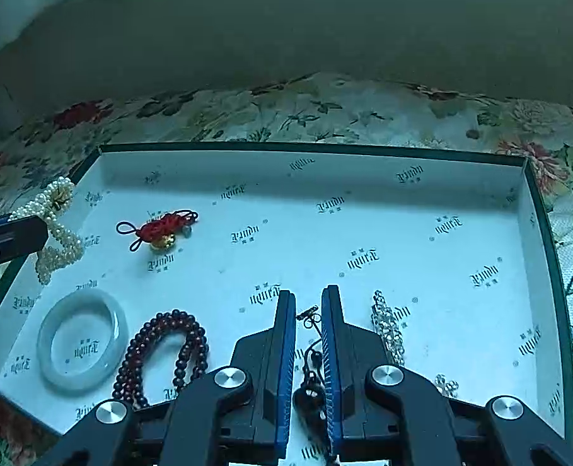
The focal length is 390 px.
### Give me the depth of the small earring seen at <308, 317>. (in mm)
The small earring seen at <308, 317> sits about 205 mm away.

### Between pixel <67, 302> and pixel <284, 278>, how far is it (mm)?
Best guess: 147 mm.

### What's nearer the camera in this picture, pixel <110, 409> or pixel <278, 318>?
That's pixel <110, 409>.

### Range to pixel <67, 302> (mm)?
It's roughly 226 mm from the lens.

